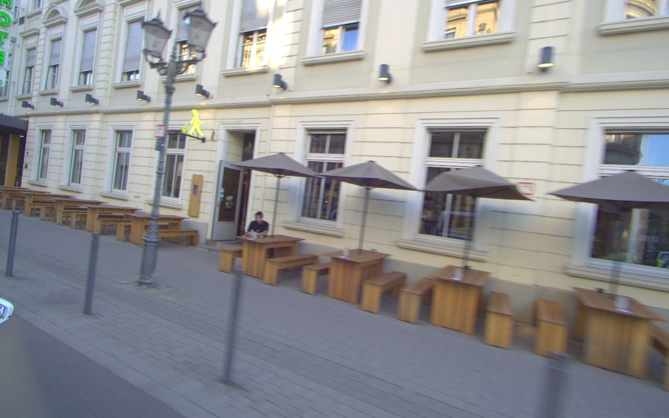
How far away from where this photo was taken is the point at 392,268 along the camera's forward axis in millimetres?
7100

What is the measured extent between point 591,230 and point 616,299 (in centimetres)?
121

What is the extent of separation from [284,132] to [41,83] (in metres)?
14.4

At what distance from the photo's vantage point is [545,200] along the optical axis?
19.5 feet

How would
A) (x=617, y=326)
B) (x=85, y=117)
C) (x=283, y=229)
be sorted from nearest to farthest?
(x=617, y=326), (x=283, y=229), (x=85, y=117)

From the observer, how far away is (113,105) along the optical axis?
41.9 ft

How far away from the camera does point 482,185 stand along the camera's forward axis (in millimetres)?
4929

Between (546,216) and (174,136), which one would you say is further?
(174,136)

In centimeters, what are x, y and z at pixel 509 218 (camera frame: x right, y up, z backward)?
(310, 0, -615)

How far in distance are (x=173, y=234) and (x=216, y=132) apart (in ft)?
10.0

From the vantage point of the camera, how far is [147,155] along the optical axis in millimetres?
11609

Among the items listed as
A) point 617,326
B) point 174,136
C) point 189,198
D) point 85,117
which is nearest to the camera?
point 617,326

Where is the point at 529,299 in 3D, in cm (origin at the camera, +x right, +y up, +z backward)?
(331, -134, -588)

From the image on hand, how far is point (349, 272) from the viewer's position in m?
6.03

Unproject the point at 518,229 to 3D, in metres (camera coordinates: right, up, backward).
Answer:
(3.22, -0.19, -6.07)

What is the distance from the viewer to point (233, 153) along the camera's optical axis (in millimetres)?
10263

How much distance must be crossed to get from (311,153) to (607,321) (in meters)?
6.42

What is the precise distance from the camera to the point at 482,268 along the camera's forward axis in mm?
6303

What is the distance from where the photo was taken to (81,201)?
38.6 ft

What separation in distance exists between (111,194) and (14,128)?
25.3 feet

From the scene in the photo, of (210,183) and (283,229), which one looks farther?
(210,183)

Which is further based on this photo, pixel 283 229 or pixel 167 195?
pixel 167 195

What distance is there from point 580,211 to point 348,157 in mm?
4462
